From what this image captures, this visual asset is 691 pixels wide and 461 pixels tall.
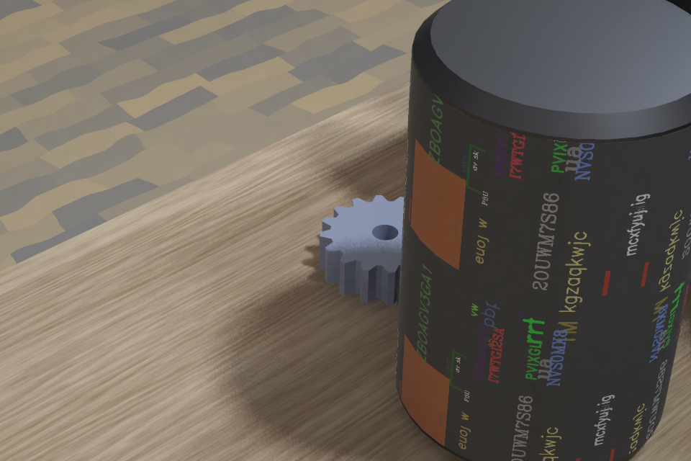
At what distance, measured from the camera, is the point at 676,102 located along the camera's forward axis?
303mm

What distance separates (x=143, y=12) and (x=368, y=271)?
1.904 metres

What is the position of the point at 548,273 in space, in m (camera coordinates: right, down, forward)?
(0.046, 0.010, 0.319)

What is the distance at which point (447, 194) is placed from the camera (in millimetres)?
323

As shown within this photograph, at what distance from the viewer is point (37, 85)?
6.762 feet

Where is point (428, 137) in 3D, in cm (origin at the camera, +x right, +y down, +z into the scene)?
(1.9, -2.1, 32.2)

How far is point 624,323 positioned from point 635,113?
57mm

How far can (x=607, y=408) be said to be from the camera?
1.138 ft

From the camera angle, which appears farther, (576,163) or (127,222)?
(127,222)

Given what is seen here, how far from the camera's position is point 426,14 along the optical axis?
7.426ft

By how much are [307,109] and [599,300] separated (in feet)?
5.611

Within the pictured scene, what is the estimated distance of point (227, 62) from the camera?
2126 mm

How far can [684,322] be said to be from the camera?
41.5 centimetres

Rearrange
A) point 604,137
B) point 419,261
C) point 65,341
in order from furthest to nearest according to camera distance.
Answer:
point 65,341, point 419,261, point 604,137

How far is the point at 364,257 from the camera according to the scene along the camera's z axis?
41.8 cm

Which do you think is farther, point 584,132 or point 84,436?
point 84,436

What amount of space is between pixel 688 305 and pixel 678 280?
8.9 centimetres
